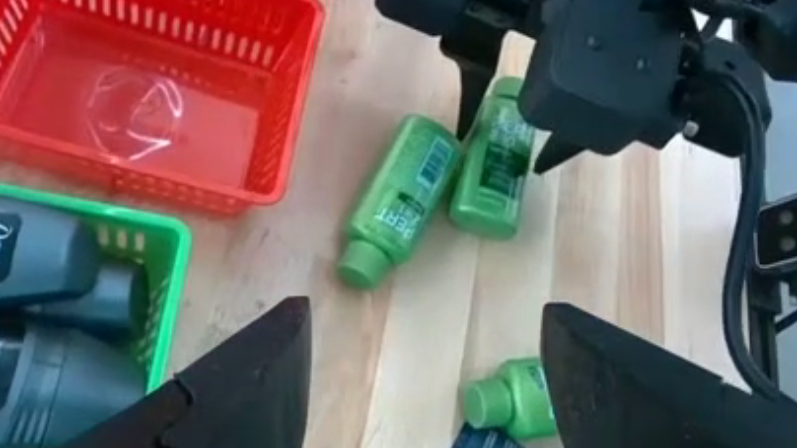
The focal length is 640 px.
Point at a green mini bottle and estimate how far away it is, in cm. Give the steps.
Position in the image: (507, 403)
Endpoints: (499, 368), (513, 436)
Size in pixels = √((513 - 499)² + (436 - 368)²) = 69 px
True size ≈ 3.2 cm
Distance = focal length · true size / size in pixels = 640 · 3.2 / 69 = 29.7 cm
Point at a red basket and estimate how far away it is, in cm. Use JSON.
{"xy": [103, 60], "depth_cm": 32.3}
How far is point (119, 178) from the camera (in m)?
0.27
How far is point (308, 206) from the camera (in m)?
0.33
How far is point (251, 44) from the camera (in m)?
0.33
